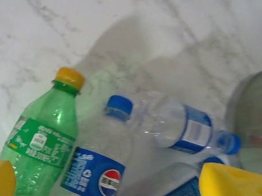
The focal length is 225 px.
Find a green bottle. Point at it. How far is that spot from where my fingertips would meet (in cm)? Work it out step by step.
Where the fingertips would meet: pixel (107, 173), depth ≈ 9.5 cm
Green bottle: pixel (43, 150), depth ≈ 19.2 cm
Forward = object depth - fingertip depth = 19.2 - 9.5 = 9.7 cm
Right of the fingertips ≈ -5.4 cm
Down from the fingertips ≈ 1.1 cm
Distance = sqrt(forward^2 + right^2 + down^2) = sqrt(9.7^2 + (-5.4)^2 + 1.1^2) = 11.2 cm
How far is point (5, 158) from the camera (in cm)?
19.4
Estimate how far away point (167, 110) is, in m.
0.25
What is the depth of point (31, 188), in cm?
19.1
